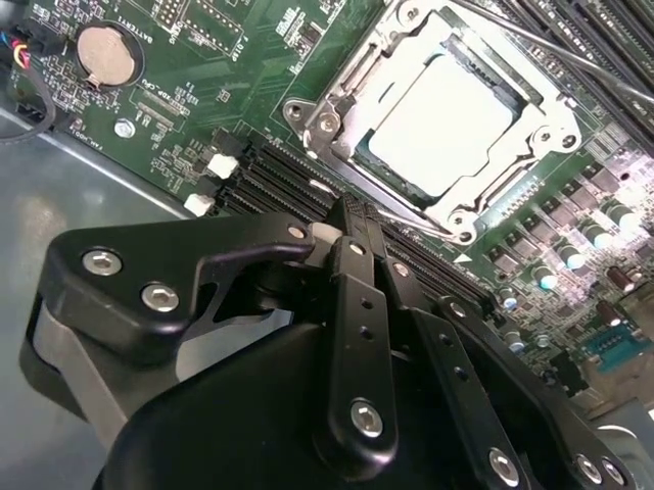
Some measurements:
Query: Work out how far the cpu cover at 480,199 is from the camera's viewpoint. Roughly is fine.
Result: 17 centimeters
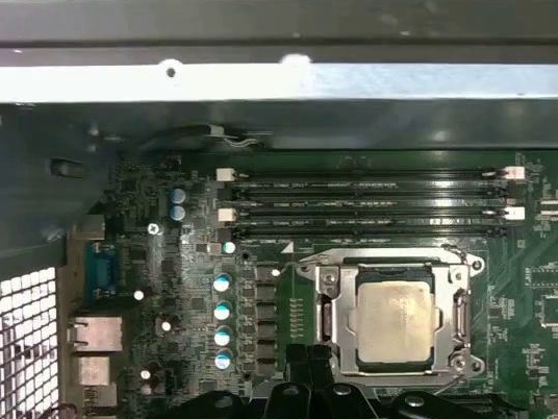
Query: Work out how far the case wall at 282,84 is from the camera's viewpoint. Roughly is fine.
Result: 8 centimeters
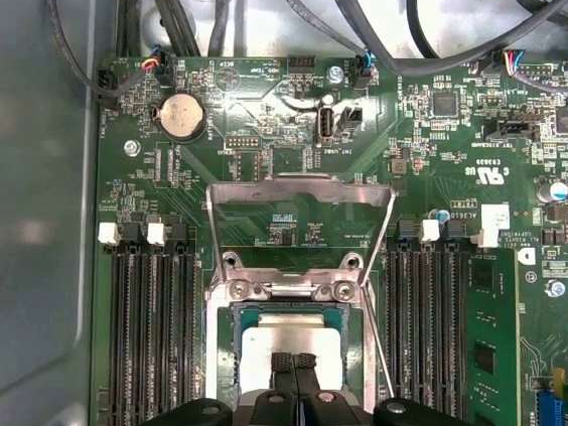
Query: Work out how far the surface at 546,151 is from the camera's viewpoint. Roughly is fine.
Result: 19 centimeters
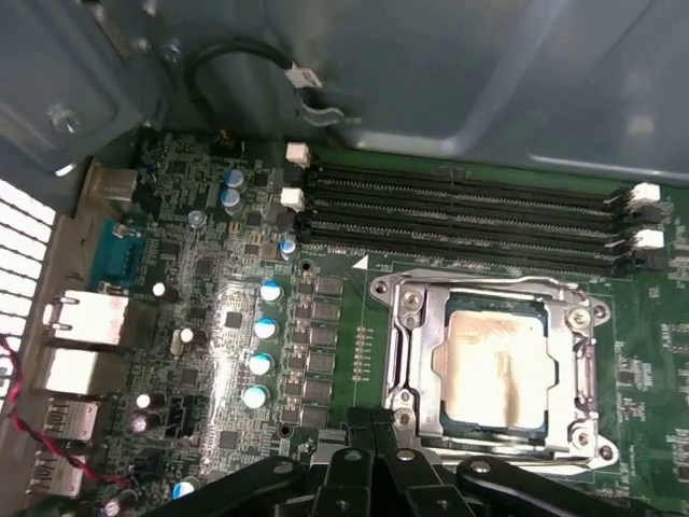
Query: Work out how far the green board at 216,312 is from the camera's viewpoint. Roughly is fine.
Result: 18 centimeters
